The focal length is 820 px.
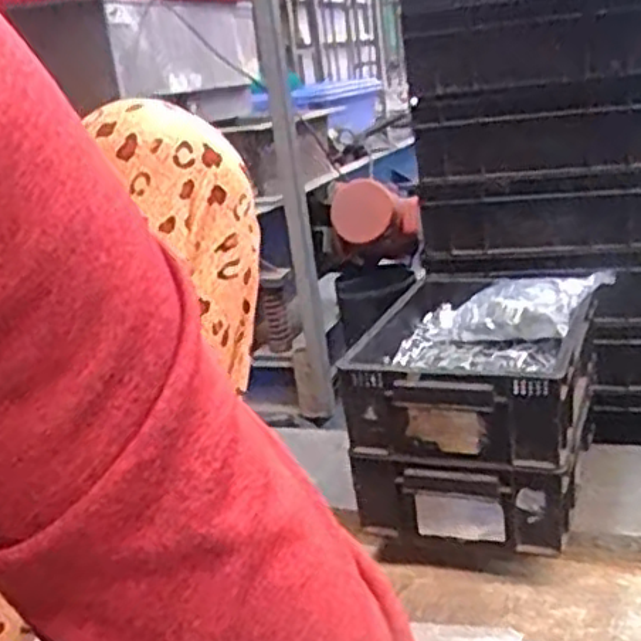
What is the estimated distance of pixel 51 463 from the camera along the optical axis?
169mm

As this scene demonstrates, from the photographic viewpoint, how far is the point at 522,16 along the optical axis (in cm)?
101.7

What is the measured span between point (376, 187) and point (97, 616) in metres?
1.488

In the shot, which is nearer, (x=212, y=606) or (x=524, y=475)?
(x=212, y=606)

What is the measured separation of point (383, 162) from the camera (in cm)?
214.4

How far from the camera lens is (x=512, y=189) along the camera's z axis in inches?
45.66

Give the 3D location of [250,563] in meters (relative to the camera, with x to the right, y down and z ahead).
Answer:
(-0.016, 0.057, 0.189)

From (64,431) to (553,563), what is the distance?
87.2 cm

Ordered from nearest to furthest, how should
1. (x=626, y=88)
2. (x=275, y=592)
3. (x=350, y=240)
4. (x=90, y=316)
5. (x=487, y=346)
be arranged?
(x=90, y=316) → (x=275, y=592) → (x=487, y=346) → (x=626, y=88) → (x=350, y=240)

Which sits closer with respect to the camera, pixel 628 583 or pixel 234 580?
pixel 234 580

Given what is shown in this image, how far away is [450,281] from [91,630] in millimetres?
1027

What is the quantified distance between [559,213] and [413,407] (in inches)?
16.71

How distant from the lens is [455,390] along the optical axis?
2.780 feet

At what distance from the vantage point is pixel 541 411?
0.826m

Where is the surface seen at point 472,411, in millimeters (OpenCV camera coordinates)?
(160, 96, 846)

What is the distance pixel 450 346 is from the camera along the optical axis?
3.315ft

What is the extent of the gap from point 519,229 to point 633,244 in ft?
0.501

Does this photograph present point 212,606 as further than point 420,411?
No

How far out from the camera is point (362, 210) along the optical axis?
5.434 ft

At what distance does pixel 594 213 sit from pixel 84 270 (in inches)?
40.98

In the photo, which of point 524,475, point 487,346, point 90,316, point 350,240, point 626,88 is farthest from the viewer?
point 350,240

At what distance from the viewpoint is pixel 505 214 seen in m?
1.149

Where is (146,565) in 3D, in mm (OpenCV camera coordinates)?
(-38, 53, 177)
